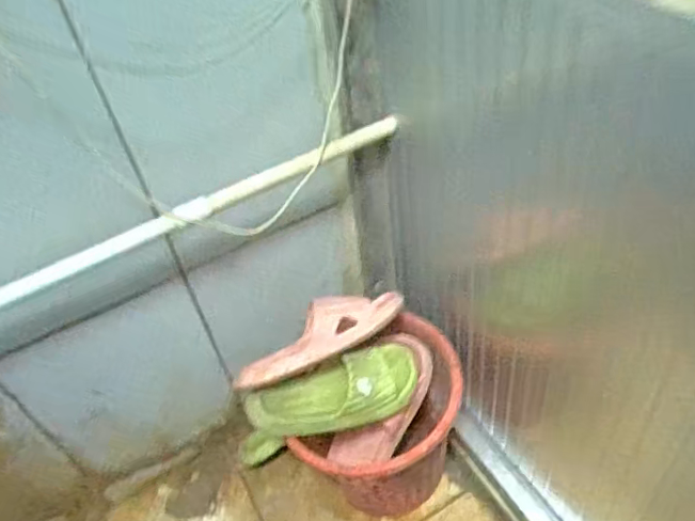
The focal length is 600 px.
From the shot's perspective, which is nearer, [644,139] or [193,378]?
[644,139]

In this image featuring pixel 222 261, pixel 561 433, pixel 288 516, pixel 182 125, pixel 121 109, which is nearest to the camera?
pixel 121 109

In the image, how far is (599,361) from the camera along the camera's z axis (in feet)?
3.061

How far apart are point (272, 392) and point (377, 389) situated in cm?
13.5

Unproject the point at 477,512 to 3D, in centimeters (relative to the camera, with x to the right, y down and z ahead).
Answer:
(19.3, 37.4, 88.4)

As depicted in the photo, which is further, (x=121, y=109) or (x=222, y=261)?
(x=222, y=261)

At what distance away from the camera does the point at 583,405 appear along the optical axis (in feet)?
3.192

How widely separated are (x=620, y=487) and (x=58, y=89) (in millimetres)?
976

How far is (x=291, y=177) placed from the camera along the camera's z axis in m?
0.721

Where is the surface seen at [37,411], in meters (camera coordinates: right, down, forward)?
(-0.412, 0.201, 0.818)

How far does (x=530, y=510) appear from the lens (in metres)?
0.832

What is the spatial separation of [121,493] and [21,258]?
486mm

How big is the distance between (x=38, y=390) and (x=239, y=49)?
507 millimetres

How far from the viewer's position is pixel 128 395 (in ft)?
2.990

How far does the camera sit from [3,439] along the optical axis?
2.693ft

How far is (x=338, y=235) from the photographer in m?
0.887

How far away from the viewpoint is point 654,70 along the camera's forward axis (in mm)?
647

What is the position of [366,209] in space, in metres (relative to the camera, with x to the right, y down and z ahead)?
(0.028, -0.072, 0.860)

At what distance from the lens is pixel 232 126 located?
2.615ft

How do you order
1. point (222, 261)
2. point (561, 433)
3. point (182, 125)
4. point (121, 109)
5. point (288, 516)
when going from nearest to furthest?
point (121, 109) → point (182, 125) → point (222, 261) → point (288, 516) → point (561, 433)

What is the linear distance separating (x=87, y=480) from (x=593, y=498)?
32.11 inches

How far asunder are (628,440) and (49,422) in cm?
86.2

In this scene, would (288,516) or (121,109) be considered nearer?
(121,109)
